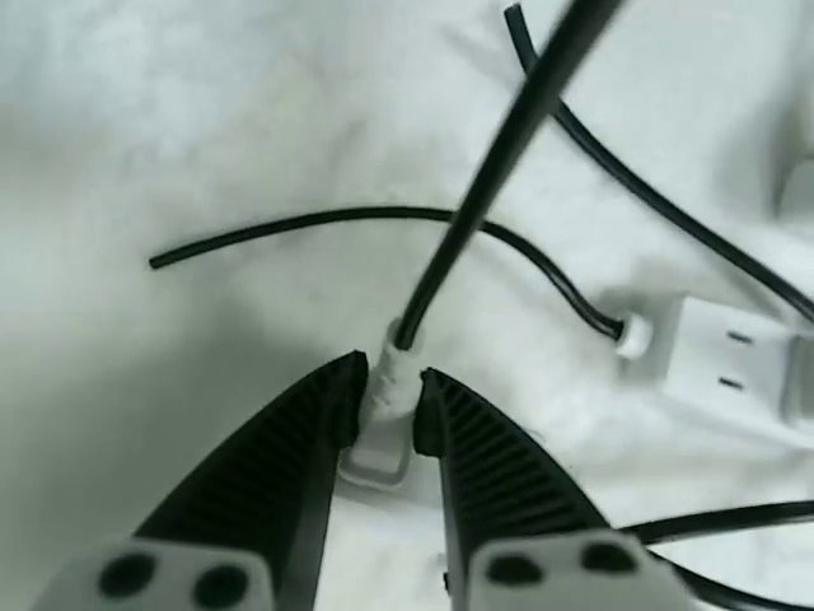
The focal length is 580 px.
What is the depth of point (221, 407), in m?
0.149
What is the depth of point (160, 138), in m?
0.162
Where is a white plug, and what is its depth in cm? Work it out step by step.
Position in the image: (725, 363)
Edge pixels: (716, 424), (747, 312)
Apparent span = sqrt((747 - 716)^2 + (424 - 312)^2) = 116 px
Actual span ≈ 3.0 cm
Depth = focal length * actual span / apparent span = 580 * 3.0 / 116 = 15.0 cm
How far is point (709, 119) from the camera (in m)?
0.180
